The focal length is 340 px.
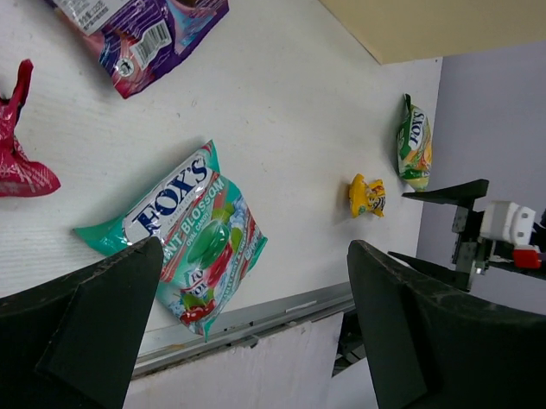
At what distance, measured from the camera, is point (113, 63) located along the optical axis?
22.1 cm

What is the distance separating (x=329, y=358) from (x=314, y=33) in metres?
0.471

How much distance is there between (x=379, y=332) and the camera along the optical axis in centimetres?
10.8

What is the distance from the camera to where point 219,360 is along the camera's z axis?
0.354 m

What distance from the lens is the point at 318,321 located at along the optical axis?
49.2 centimetres

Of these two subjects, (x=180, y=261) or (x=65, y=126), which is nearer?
(x=65, y=126)

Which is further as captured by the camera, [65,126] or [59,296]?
[65,126]

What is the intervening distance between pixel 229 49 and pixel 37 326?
0.303 m

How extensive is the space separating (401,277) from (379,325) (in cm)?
2.1

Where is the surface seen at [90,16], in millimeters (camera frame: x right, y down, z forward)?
(-112, -115, 204)

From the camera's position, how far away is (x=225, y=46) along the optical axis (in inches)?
12.37

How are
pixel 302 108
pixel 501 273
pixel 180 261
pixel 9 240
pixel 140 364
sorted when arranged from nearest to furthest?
pixel 9 240 → pixel 180 261 → pixel 140 364 → pixel 302 108 → pixel 501 273

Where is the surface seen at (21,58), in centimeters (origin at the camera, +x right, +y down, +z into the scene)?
(-15.2, -8.8, 20.0)

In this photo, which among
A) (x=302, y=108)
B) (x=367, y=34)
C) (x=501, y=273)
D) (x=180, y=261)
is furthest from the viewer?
(x=501, y=273)

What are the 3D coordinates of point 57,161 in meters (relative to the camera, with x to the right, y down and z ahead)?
(-0.144, -0.029, 0.222)

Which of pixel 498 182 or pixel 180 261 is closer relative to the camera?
pixel 180 261

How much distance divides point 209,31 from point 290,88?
13.1cm

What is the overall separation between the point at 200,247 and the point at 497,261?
368 millimetres

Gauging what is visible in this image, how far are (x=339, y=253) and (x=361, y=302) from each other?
39.8 cm

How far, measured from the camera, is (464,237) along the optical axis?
45.1 centimetres

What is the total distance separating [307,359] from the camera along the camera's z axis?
48.4 cm

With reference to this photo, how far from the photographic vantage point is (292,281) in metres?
0.439

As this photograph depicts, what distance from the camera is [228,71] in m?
0.320
